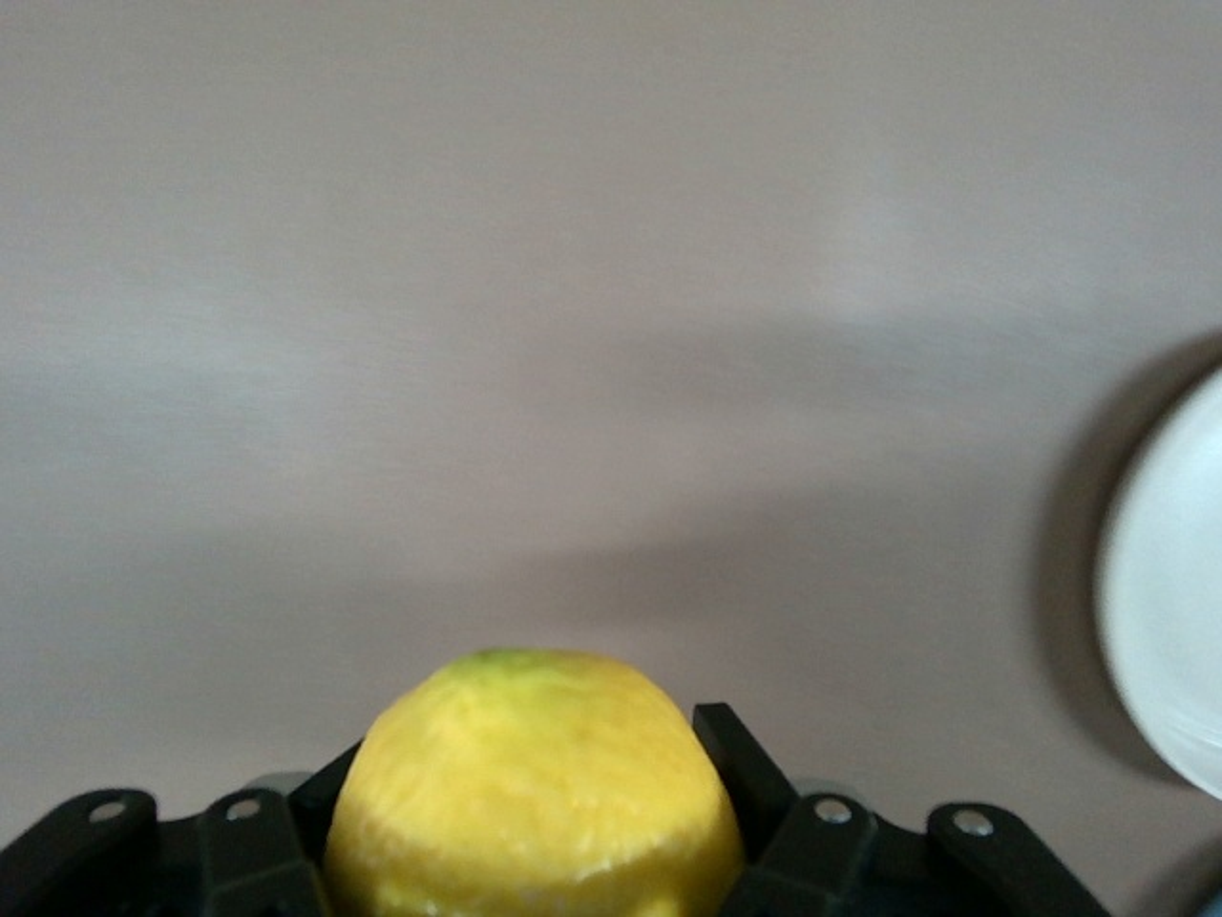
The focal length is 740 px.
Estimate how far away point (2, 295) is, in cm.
25.0
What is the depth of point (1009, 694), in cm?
30.1
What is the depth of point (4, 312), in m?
0.250
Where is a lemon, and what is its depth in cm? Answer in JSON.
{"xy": [537, 784], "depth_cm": 10.1}
